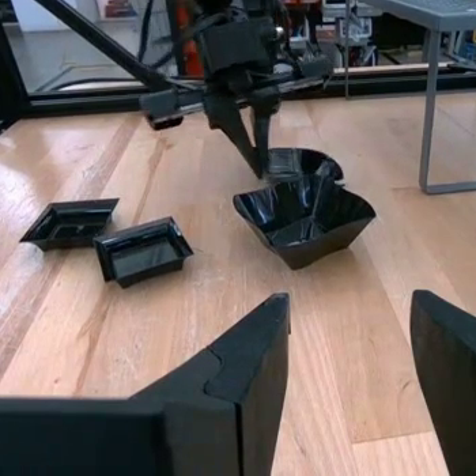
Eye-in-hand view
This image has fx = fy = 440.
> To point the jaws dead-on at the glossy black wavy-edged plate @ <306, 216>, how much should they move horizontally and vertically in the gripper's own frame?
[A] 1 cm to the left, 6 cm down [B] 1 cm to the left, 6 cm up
[A] 1 cm to the left, 6 cm down
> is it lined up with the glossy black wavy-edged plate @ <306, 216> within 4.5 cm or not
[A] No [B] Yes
[A] No
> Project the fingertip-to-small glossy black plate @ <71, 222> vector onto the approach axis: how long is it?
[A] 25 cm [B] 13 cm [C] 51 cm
[A] 25 cm
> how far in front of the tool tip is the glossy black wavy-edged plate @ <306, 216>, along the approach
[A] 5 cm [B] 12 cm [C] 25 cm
[C] 25 cm
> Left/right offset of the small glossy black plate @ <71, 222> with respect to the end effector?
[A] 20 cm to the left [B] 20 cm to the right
[A] 20 cm to the left
